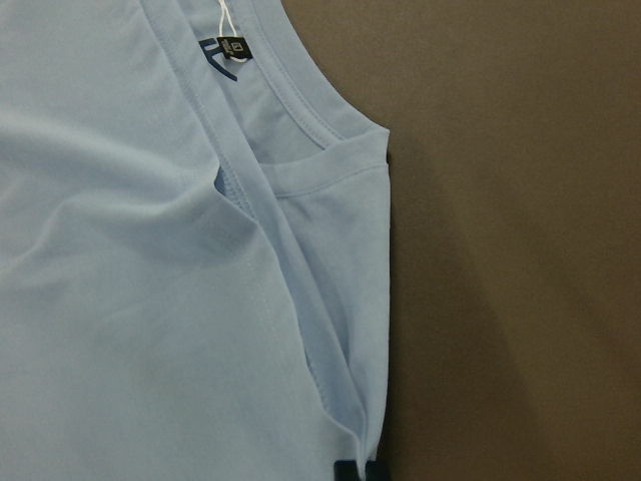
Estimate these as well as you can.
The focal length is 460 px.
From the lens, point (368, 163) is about 21.4 centimetres away.
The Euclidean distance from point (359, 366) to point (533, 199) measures 10.3 centimetres.
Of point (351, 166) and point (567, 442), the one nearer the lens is point (567, 442).
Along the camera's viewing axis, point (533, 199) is 19.9 centimetres out.
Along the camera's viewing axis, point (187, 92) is 24.1 centimetres out.
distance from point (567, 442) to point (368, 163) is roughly 13.9 centimetres
